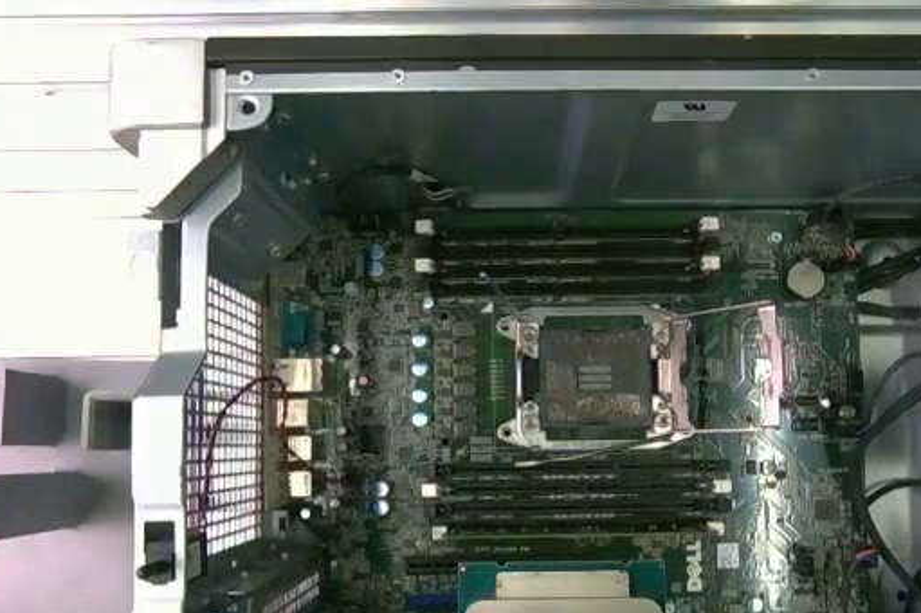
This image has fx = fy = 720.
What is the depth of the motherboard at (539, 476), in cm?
37.5
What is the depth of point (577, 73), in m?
0.24
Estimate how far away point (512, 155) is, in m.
0.31
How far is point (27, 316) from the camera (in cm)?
39.6
